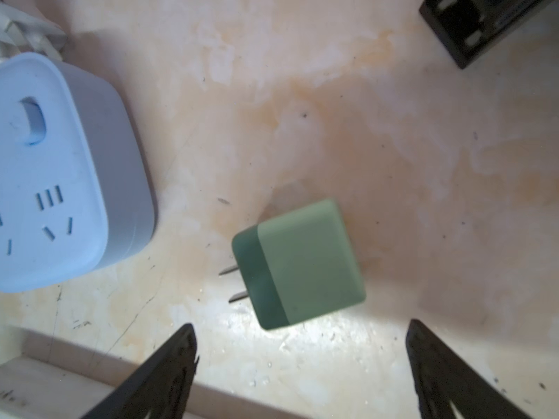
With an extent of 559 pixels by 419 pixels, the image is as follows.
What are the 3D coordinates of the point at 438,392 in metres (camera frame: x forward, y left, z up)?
(0.075, -0.053, -0.057)

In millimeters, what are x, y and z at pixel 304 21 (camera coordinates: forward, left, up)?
(103, -11, 79)

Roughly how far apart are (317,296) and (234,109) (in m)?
0.091

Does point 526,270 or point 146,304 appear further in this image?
point 146,304

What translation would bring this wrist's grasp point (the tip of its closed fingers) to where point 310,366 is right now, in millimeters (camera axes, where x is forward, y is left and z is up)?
(28, -10, -28)

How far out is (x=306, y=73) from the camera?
106 millimetres

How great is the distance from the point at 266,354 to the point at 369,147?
0.114 metres

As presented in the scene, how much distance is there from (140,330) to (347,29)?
19.1 cm

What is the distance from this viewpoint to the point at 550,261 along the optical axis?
87 millimetres

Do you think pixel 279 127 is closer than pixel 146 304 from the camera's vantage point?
Yes

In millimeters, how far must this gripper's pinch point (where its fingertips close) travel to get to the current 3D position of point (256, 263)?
33

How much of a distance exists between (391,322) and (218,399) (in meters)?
0.109

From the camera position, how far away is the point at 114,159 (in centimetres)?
11.7

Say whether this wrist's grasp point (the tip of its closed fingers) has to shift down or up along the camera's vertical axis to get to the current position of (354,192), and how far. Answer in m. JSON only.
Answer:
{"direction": "up", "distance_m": 0.056}

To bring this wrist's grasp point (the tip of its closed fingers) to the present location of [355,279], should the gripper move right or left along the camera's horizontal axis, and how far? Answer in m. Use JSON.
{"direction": "right", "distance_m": 0.022}

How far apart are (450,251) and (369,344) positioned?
56 millimetres

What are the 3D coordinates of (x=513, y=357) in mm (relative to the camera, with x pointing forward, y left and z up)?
(95, -102, -61)

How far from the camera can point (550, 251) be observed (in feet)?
0.284

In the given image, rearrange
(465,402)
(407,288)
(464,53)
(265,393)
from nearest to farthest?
1. (465,402)
2. (464,53)
3. (407,288)
4. (265,393)

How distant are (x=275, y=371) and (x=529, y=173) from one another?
0.147m

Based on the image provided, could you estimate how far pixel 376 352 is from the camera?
0.368ft

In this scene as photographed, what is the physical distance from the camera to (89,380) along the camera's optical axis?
6.51 inches

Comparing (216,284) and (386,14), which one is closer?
(386,14)

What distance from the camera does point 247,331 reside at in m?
0.131

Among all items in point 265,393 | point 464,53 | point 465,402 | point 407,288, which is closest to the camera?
point 465,402

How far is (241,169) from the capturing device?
121 mm

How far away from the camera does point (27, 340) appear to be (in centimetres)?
18.2
